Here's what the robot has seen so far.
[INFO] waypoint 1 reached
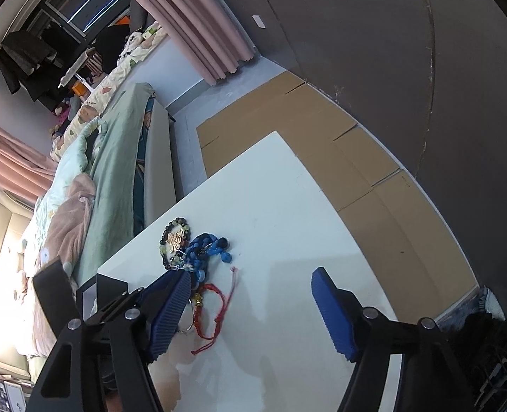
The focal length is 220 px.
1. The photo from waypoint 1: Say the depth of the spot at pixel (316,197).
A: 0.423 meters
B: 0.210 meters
B
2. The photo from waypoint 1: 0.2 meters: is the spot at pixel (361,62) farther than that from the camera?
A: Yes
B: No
A
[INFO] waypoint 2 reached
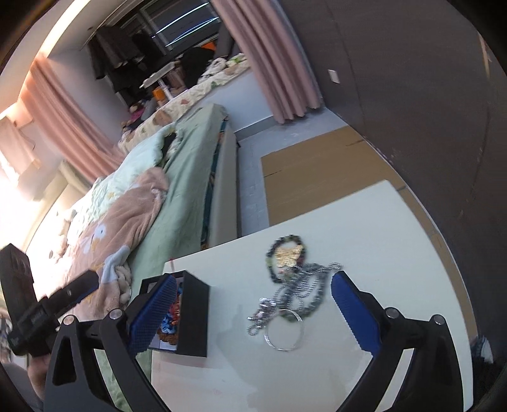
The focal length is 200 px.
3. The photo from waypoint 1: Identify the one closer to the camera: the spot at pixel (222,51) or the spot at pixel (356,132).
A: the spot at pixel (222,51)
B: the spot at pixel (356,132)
B
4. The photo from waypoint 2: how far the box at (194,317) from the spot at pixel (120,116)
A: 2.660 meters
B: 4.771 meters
A
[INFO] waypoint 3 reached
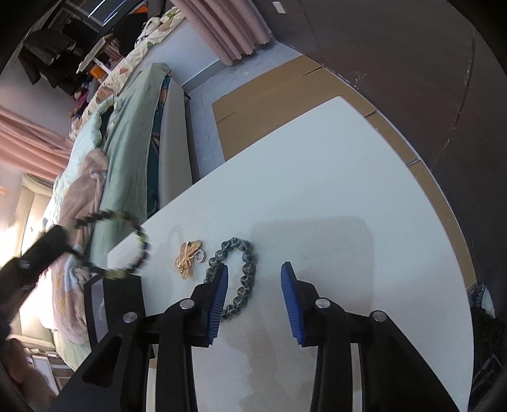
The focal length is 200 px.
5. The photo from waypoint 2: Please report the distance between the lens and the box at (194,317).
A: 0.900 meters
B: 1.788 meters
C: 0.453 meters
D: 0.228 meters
D
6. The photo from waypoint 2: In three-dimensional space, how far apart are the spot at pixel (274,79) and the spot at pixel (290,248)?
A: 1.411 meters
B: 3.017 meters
A
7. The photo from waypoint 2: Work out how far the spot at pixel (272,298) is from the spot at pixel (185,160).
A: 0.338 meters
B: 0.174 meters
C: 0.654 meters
C
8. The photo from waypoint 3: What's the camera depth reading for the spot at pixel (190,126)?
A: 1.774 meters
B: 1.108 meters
B
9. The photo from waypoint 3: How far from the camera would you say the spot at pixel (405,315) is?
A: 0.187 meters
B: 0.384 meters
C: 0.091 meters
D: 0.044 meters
C
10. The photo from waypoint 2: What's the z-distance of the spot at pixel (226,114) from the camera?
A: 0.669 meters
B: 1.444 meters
B
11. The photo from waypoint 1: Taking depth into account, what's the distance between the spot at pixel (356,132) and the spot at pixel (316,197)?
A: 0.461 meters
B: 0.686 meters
B
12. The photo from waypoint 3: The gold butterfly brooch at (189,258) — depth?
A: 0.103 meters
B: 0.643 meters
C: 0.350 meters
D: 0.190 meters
D
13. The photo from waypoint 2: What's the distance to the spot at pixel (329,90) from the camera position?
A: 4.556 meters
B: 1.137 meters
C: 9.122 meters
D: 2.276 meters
B
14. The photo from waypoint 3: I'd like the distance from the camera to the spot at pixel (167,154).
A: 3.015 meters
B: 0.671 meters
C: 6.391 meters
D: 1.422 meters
B
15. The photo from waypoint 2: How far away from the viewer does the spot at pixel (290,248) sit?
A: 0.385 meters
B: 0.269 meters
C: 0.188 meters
B
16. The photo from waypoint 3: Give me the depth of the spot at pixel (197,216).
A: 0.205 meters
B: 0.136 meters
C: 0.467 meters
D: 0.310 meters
A
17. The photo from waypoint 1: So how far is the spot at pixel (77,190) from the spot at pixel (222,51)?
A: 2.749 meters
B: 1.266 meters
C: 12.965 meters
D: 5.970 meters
B
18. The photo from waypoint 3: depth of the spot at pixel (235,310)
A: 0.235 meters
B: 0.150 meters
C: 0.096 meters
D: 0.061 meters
B
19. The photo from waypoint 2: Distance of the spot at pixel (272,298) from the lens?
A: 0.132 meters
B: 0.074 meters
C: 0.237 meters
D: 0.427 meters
C
